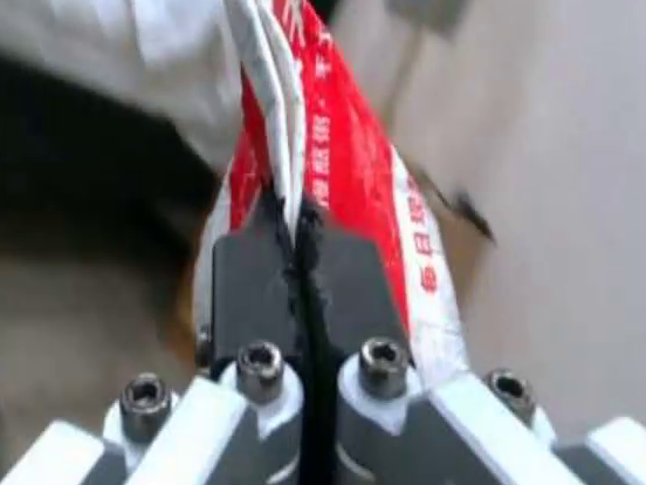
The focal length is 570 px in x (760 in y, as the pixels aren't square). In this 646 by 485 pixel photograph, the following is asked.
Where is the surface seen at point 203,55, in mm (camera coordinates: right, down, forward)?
(-183, -212, 840)

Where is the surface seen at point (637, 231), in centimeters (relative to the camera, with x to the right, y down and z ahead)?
(52.9, -1.6, 107.1)

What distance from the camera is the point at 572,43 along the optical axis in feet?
3.734

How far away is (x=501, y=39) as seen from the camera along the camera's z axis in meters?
1.197

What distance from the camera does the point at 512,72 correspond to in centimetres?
118.4

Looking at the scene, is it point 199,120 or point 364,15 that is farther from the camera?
point 364,15

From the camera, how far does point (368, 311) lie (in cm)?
10.9

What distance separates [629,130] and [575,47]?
0.150 meters

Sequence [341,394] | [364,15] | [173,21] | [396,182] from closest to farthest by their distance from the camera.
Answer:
[341,394] → [396,182] → [173,21] → [364,15]

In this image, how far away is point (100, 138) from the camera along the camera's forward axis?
0.918m

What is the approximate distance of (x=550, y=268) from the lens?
1.126 meters

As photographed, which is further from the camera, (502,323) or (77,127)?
(502,323)

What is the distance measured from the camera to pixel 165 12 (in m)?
0.789

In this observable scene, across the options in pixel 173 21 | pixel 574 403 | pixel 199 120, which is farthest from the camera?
pixel 574 403

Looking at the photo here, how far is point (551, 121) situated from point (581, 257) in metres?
0.197

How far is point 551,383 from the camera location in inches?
43.77

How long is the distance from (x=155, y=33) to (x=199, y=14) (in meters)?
0.068

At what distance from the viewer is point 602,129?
1107mm

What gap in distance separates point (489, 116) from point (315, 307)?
1.150m

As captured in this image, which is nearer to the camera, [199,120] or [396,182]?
[396,182]

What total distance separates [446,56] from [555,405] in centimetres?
55.3

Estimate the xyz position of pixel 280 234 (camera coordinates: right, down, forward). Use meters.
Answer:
(-0.010, -0.001, 0.124)

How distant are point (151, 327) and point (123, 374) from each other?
196 mm
